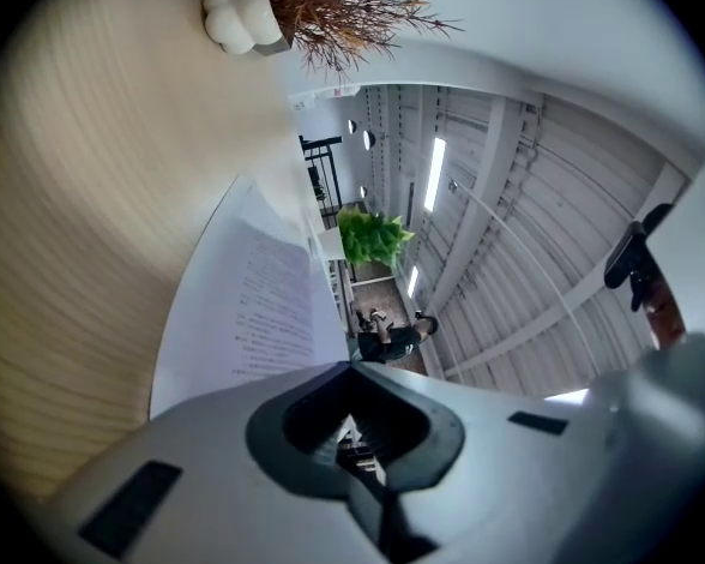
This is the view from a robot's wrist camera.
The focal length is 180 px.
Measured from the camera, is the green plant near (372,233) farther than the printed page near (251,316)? Yes
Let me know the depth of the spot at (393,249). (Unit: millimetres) Roughly 533 millimetres
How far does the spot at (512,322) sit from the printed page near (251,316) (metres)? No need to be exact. Roughly 3.16 metres
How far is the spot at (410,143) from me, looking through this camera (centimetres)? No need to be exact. Roughly 355 centimetres
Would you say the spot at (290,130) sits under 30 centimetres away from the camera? No
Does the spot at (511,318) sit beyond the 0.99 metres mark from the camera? Yes
